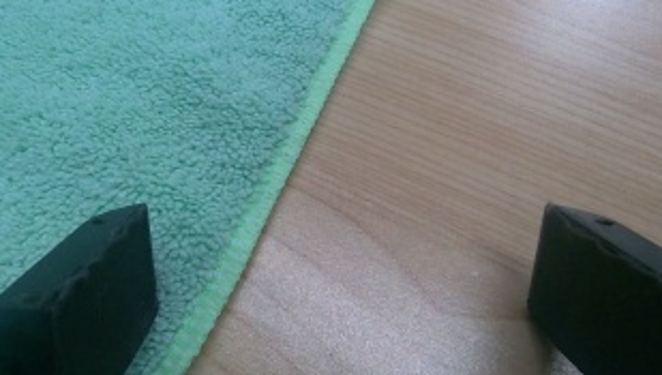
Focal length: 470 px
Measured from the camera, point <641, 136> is 0.127 metres away.
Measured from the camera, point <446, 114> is 0.128 metres away.
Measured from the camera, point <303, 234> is 0.108 metres away.
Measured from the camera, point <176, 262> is 0.091 metres away.
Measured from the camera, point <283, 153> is 0.118 metres away.
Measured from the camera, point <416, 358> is 0.096 metres away.
